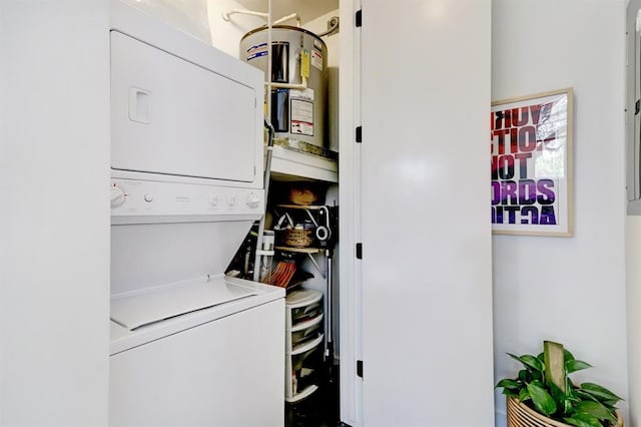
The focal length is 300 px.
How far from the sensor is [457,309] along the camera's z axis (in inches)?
57.1

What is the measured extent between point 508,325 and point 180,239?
1.65 metres

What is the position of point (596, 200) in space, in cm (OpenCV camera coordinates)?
(121, -5, 131)

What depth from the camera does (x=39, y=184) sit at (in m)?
0.58

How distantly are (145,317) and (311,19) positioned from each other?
279 centimetres

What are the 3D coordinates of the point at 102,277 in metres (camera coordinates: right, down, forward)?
(-0.50, 0.15, 0.69)

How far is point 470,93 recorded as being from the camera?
1436mm

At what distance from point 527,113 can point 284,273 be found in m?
1.62

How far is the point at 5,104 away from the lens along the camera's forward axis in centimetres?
55

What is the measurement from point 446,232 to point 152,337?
4.30 ft

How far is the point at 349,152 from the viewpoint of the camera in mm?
1833

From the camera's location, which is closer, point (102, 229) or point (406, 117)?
point (102, 229)

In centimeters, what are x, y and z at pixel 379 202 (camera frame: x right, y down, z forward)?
(33, -6, 169)

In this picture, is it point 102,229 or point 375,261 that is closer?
point 102,229

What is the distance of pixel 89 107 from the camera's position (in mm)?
656

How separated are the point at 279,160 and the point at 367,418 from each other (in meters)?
1.54

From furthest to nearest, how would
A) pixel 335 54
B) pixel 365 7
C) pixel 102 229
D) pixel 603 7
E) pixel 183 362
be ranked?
1. pixel 335 54
2. pixel 365 7
3. pixel 603 7
4. pixel 183 362
5. pixel 102 229

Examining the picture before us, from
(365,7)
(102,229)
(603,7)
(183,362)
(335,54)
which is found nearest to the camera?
(102,229)

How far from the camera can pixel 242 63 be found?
142 centimetres

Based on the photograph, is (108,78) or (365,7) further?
(365,7)

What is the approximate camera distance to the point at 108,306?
27.8 inches

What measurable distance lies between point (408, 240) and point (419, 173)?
353 mm

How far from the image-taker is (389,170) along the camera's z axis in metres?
1.67
